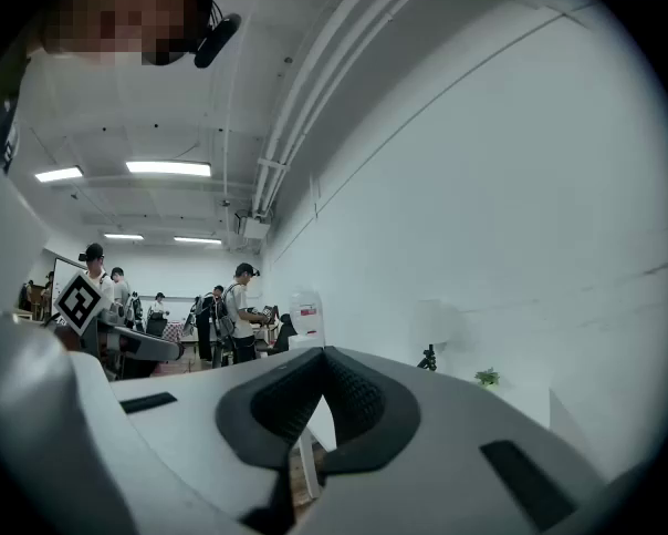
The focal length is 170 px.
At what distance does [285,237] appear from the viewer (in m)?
3.08

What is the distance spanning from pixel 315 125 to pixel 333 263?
2.14 meters

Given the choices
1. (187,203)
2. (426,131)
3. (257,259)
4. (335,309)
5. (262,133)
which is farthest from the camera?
(257,259)

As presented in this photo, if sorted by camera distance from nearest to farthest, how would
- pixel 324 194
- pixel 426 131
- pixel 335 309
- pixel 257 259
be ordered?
pixel 426 131 → pixel 335 309 → pixel 324 194 → pixel 257 259

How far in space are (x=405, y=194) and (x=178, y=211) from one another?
5067 mm

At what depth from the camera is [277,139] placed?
145.8 cm

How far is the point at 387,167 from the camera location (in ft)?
3.31

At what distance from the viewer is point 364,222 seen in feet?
4.01

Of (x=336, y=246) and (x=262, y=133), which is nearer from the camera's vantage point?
(x=336, y=246)

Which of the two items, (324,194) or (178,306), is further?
(178,306)

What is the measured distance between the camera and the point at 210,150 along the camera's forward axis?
6.935 feet

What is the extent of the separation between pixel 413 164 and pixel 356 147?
70.8cm

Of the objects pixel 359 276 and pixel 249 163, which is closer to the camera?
pixel 359 276

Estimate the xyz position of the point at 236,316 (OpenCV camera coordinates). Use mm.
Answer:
(-1222, 621, 1866)

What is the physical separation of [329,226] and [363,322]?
99.9 centimetres

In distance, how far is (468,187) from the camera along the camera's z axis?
23.43 inches

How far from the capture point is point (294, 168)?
2774 mm

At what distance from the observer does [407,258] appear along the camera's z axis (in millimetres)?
901

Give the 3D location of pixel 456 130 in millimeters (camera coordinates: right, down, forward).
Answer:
(628, -684, 586)

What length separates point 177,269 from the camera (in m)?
4.43

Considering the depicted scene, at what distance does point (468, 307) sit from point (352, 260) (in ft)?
2.89

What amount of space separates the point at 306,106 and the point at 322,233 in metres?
1.27

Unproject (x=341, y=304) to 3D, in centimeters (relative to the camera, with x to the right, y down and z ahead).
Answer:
(6.4, 32.4, 145.9)
